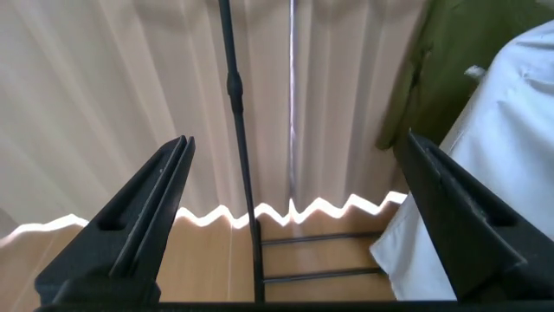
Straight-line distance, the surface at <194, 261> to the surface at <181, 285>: 11 cm.
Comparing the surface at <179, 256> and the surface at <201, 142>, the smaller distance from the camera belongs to the surface at <201, 142>.
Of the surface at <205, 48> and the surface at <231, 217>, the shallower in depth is the surface at <205, 48>.
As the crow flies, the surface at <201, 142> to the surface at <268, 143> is 25 cm.
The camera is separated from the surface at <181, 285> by 115 cm.
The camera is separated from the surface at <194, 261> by 122 cm.
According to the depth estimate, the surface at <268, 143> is 108 cm from the camera.
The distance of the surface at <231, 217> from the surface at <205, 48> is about 80 cm.
